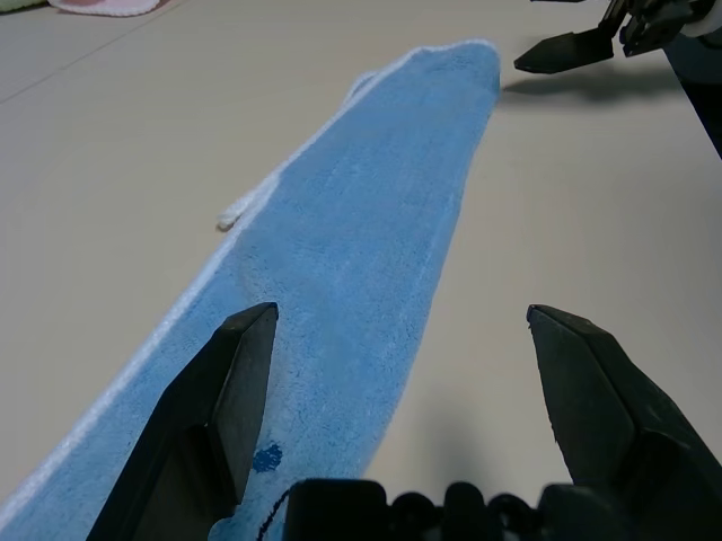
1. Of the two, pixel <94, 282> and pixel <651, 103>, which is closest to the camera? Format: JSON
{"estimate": "pixel <94, 282>"}
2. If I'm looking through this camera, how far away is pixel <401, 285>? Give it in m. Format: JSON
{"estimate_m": 0.219}
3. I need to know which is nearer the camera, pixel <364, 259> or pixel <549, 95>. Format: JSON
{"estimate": "pixel <364, 259>"}
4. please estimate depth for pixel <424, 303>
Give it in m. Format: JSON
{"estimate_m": 0.213}
